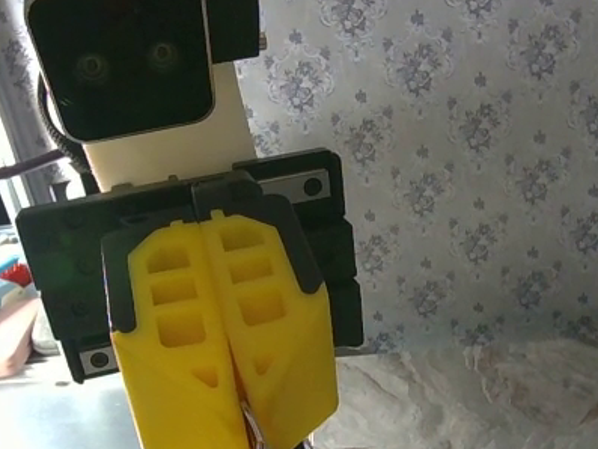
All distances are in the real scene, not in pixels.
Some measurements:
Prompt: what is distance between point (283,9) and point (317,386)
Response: around 513mm

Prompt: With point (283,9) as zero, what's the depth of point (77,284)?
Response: around -410mm

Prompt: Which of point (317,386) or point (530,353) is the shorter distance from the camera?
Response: point (317,386)

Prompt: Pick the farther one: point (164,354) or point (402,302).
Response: point (402,302)

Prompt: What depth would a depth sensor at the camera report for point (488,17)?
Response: around 581mm

